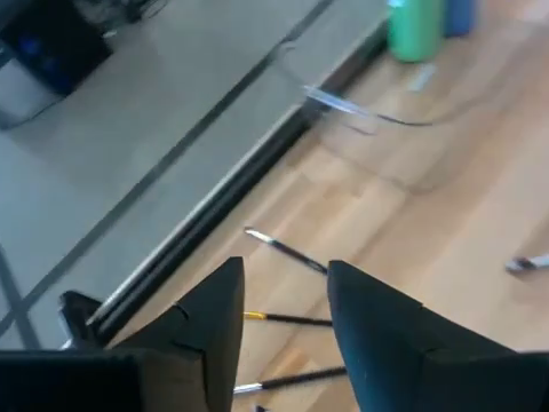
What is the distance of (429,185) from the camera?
0.335 metres

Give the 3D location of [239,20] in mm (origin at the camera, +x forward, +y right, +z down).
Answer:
(2100, -201, -1058)

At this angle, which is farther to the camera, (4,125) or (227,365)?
(4,125)

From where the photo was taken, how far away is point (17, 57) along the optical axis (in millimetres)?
2016

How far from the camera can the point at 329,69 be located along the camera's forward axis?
0.425m

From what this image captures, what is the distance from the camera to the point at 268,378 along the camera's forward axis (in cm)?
29.5

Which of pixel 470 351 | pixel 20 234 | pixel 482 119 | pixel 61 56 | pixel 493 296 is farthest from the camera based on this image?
pixel 61 56

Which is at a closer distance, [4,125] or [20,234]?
[20,234]

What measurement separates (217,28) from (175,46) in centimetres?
28.1

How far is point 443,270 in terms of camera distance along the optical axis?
0.971ft

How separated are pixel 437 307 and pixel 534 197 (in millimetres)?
119

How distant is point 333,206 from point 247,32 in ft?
6.298

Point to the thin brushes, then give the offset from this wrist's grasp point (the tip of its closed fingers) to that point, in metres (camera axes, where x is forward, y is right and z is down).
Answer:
[286, 251], offset (0.235, 0.007, 0.022)

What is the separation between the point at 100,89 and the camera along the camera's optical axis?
2223 millimetres

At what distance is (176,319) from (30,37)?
100.78 inches

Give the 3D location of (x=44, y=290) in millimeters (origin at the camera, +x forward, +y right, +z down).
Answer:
(1558, -1015, 370)

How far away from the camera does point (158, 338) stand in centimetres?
6.0

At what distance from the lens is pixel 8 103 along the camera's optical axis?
248.0 cm
